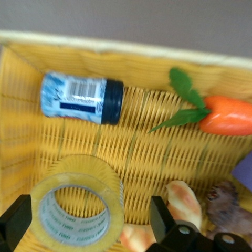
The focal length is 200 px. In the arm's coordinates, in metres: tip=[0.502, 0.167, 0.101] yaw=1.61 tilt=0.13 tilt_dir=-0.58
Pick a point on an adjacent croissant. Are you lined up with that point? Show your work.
Adjacent croissant: pixel (176, 207)
Spot straight below the gripper: (102, 159)
Error right in the image ≈ 0.090 m
Error up in the image ≈ -0.054 m
Image right, in the arm's axes = (cos(yaw), sin(yaw)) = (cos(1.61), sin(1.61)) = (-0.039, 0.999)
Image up, in the arm's axes = (-sin(yaw), cos(yaw)) = (-0.999, -0.039)
Move = error right × image right + error up × image up = 0.090 × (-0.039, 0.999) + (-0.054) × (-0.999, -0.039) = (0.050, 0.092) m
Goal = tip + move = (0.502, 0.167) + (0.050, 0.092) = (0.552, 0.259) m
Length of the move = √(0.050² + 0.092²) = 0.105 m
Lined up (within 0.02 m)? 0.105 ≥ 0.02, so no
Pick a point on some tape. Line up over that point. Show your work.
Tape: pixel (77, 209)
Spot straight below the gripper: (102, 159)
Error right in the image ≈ -0.036 m
Error up in the image ≈ -0.078 m
Image right, in the arm's axes = (cos(yaw), sin(yaw)) = (cos(1.61), sin(1.61)) = (-0.039, 0.999)
Image up, in the arm's axes = (-sin(yaw), cos(yaw)) = (-0.999, -0.039)
Move = error right × image right + error up × image up = -0.036 × (-0.039, 0.999) + (-0.078) × (-0.999, -0.039) = (0.079, -0.033) m
Goal = tip + move = (0.502, 0.167) + (0.079, -0.033) = (0.581, 0.134) m
Length of the move = √(0.079² + (-0.033)²) = 0.086 m
Lined up to begin with (within 0.02 m)? 0.086 ≥ 0.02, so no
